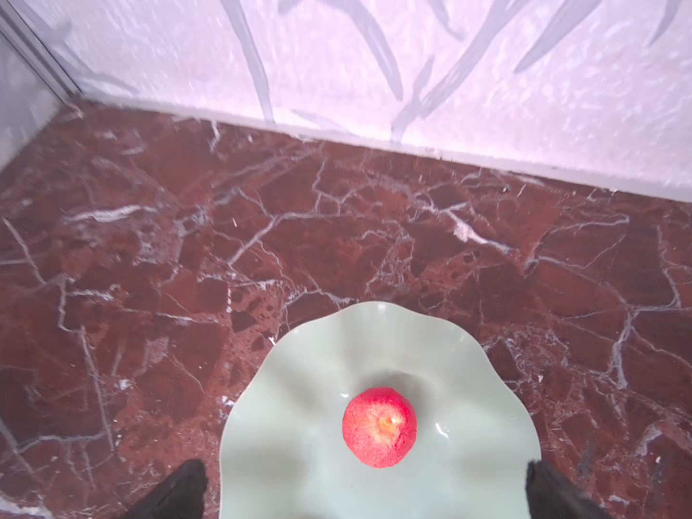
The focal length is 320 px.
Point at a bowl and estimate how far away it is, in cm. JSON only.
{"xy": [317, 514], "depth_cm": 26.3}
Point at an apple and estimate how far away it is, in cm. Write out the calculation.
Position in the image: (381, 422)
Opposite edges: (353, 453), (407, 399)
Size in the image = sqrt((407 - 353)^2 + (453 - 399)^2) = 76 px
Actual size ≈ 5.6 cm
Distance from the camera = focal length * actual size / size in the image = 320 * 5.6 / 76 = 23.6 cm
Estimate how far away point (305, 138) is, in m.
0.464
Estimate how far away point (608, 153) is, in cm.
40.0
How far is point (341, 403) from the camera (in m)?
0.297
